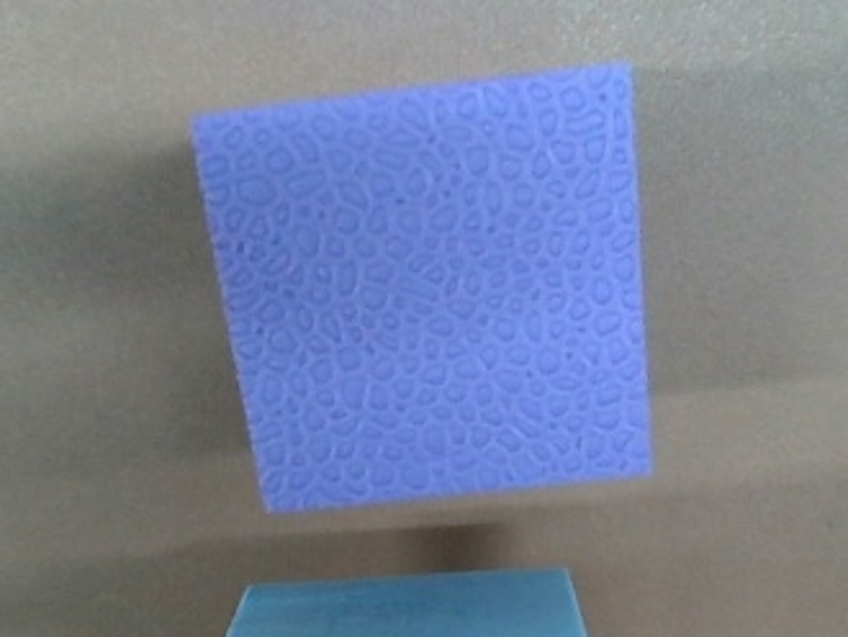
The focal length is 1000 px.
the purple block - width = 6.0 cm
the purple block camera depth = 14.0 cm
